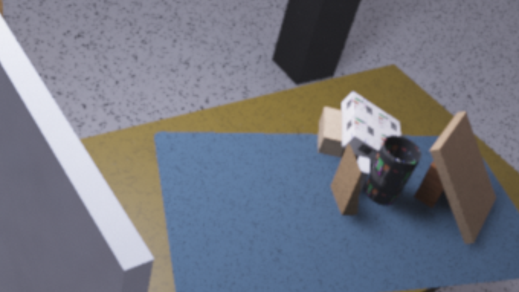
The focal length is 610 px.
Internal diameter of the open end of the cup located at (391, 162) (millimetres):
64 millimeters
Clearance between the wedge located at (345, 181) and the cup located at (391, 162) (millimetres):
34 millimeters
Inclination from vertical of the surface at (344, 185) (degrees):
0 degrees
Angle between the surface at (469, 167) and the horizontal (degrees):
46 degrees
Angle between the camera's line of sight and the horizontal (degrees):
41 degrees
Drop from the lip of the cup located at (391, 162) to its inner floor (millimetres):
104 millimeters
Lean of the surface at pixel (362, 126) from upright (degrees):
70 degrees
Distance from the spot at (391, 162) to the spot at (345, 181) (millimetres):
82 millimeters
